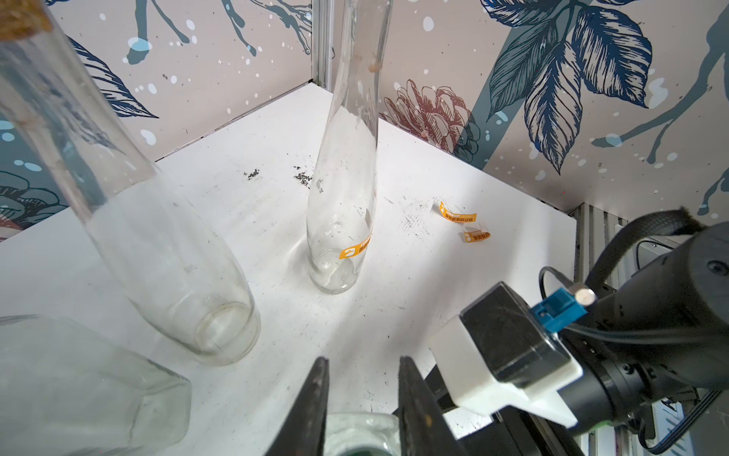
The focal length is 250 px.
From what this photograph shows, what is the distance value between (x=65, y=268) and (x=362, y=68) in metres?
0.435

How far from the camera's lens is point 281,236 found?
0.402m

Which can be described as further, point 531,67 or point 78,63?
point 531,67

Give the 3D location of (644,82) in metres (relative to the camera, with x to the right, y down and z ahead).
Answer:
(0.448, -0.209, 0.405)

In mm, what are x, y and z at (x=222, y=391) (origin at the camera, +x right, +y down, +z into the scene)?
(-151, 170, 275)

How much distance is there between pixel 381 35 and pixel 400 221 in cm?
32.4

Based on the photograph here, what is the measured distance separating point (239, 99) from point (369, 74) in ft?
1.715

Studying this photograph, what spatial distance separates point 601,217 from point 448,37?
480 millimetres

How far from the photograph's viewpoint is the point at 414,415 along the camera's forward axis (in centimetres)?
6.6

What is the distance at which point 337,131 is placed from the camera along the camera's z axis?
195 millimetres

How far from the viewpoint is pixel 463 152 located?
2.151 feet

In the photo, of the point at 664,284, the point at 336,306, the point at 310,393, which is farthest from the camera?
the point at 336,306

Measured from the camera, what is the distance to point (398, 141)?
23.59 inches

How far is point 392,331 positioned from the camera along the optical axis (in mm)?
341

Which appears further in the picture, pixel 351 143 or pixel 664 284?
pixel 351 143

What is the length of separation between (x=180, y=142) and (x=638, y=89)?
31.98 inches

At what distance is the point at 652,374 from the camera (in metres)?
0.148

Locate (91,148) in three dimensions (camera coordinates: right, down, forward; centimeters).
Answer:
(-11.3, -2.9, 10.6)

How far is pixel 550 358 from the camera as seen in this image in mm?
106

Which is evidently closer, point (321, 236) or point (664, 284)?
point (664, 284)

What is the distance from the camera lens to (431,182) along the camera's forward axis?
0.531m

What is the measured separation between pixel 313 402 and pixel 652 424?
18.86 inches

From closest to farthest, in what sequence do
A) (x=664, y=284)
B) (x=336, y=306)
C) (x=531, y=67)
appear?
(x=664, y=284), (x=336, y=306), (x=531, y=67)
